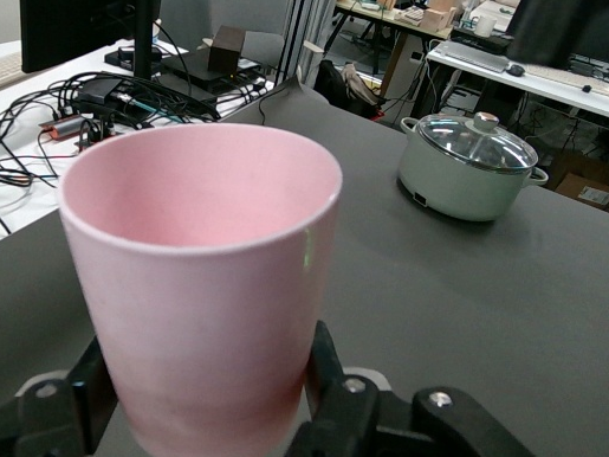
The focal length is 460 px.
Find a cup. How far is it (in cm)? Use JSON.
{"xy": [199, 225], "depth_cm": 15.2}
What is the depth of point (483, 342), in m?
0.67
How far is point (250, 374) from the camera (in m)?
0.10
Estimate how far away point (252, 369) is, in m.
0.10
